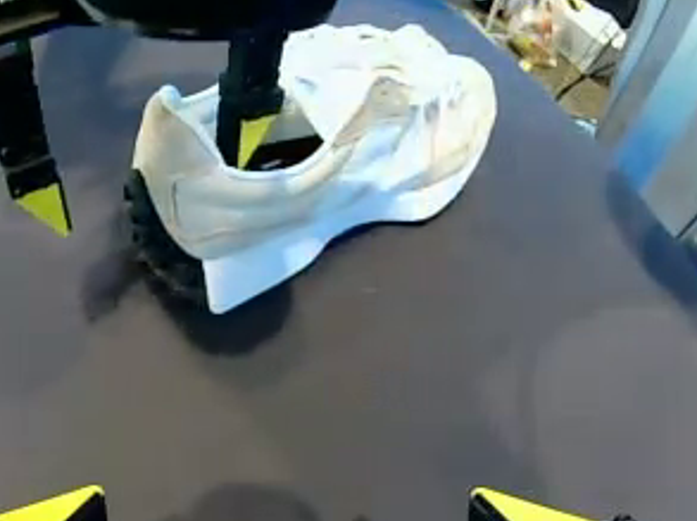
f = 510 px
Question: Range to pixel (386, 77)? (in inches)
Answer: Roughly 9.7 in.

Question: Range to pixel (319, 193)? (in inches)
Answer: Roughly 10.2 in.

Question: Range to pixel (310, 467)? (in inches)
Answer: Roughly 9.4 in.

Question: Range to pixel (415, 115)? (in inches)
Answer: Roughly 11.1 in.

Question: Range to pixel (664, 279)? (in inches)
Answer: Roughly 14.1 in.

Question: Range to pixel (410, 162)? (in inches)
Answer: Roughly 11.9 in.

